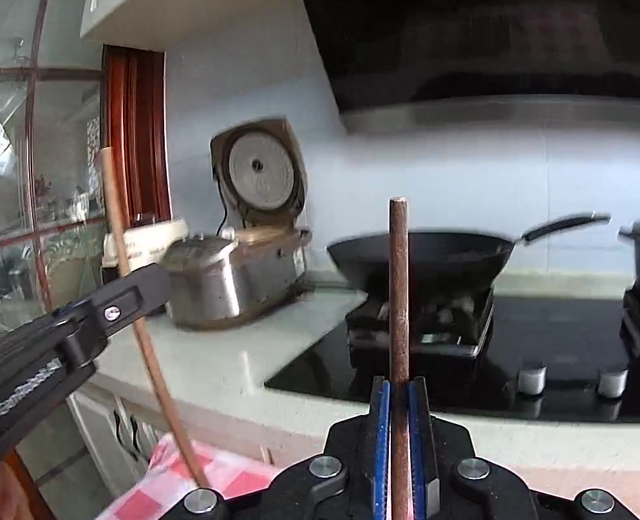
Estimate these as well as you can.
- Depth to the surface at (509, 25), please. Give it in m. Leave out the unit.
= 0.57
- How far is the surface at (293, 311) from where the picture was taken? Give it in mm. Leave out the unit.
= 858
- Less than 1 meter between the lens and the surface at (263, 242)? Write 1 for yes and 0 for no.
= 1
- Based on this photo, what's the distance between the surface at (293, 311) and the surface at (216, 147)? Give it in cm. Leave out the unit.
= 49
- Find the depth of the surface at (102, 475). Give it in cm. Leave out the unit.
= 96
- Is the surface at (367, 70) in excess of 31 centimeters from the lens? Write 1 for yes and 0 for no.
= 1
